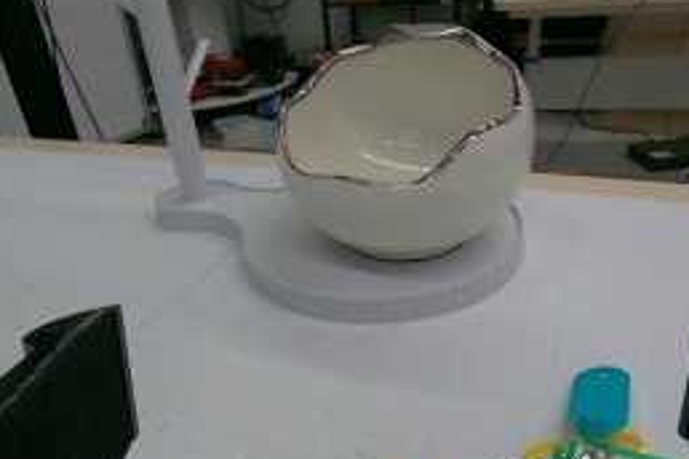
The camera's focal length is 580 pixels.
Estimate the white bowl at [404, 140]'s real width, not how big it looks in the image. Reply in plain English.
12.7cm or so.

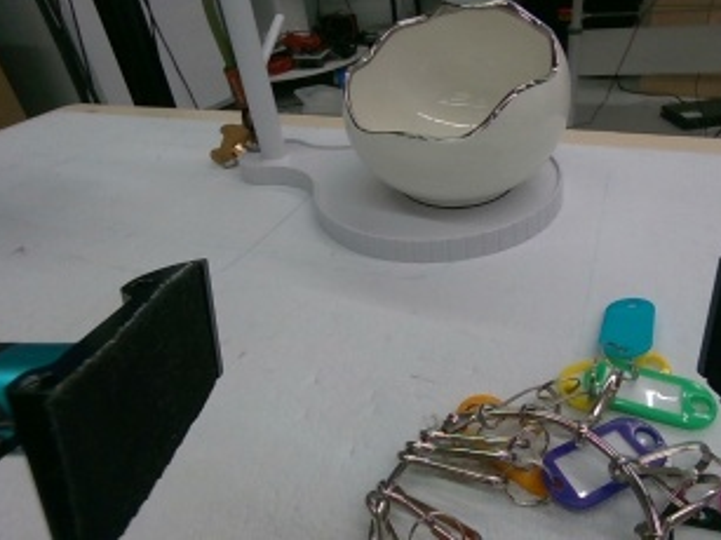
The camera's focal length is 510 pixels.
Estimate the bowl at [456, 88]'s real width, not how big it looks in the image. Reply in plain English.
12.2cm or so.

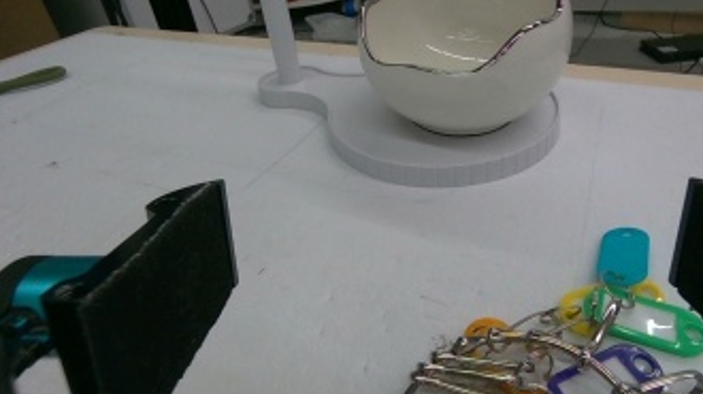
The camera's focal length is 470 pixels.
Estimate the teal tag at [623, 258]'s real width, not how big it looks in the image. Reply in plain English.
2.1cm or so.

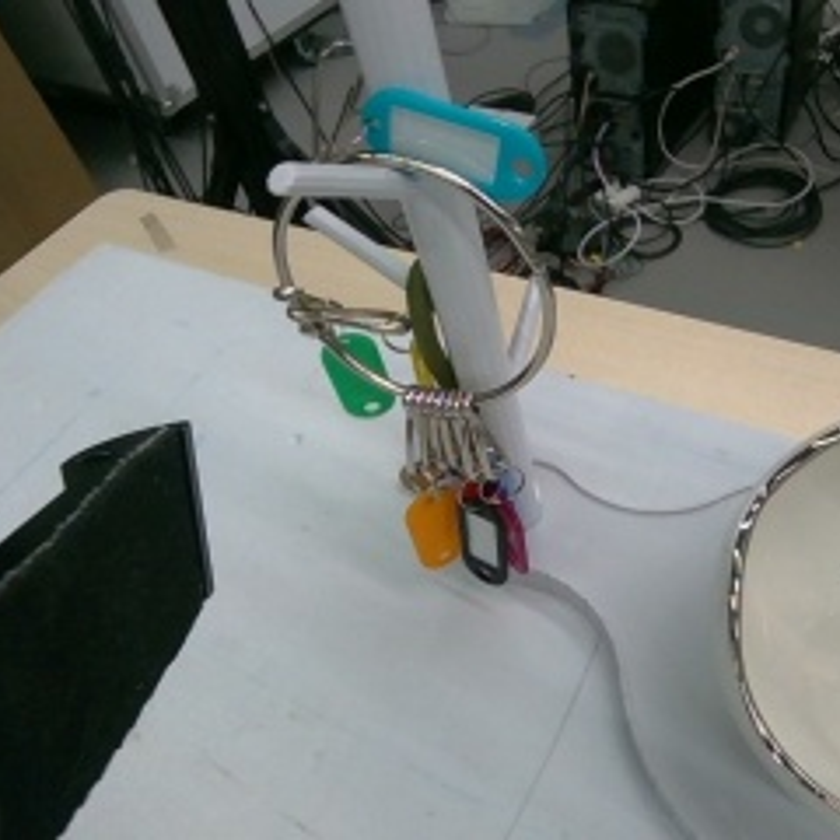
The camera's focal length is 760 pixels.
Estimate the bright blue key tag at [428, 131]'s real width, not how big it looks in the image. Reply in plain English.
1.5cm or so.

